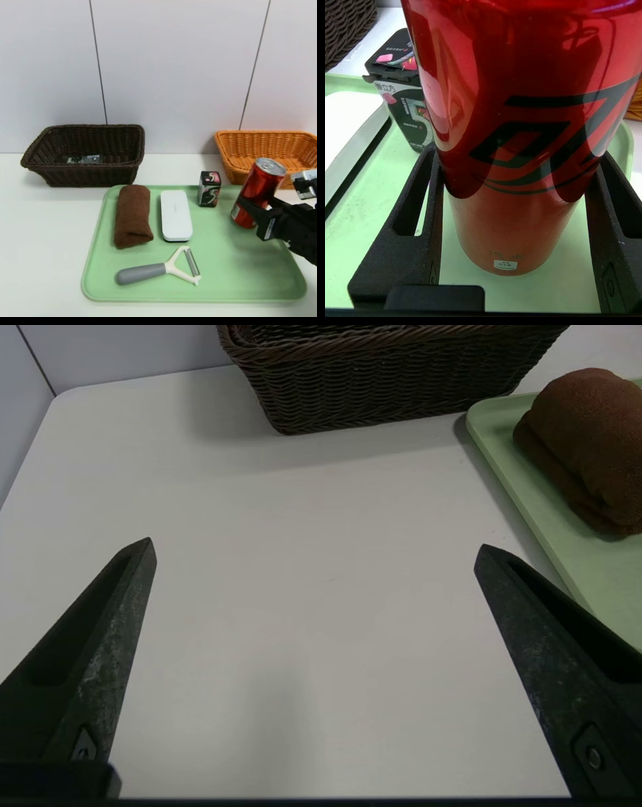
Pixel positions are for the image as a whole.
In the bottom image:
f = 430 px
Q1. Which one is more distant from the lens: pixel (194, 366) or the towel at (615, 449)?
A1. Pixel (194, 366)

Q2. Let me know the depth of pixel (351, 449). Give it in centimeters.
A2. 39.2 cm

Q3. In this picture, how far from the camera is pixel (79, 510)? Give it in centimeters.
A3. 35.5 cm

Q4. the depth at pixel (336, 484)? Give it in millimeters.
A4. 363 mm

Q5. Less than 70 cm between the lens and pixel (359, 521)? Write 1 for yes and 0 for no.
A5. 1

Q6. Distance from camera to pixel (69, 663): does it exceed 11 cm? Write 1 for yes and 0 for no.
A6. 0

